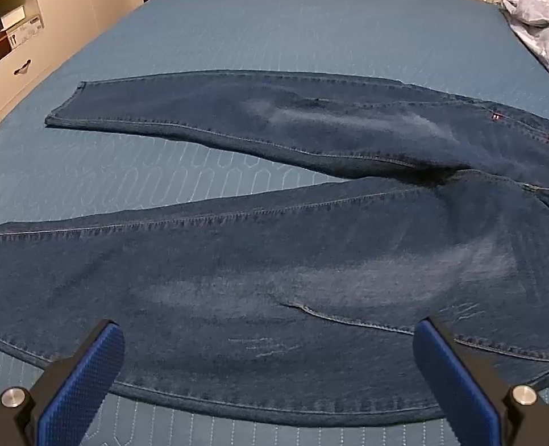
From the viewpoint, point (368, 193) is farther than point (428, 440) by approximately 16.3 cm.
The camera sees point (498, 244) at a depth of 31.3 cm.
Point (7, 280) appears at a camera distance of 32.7 cm.
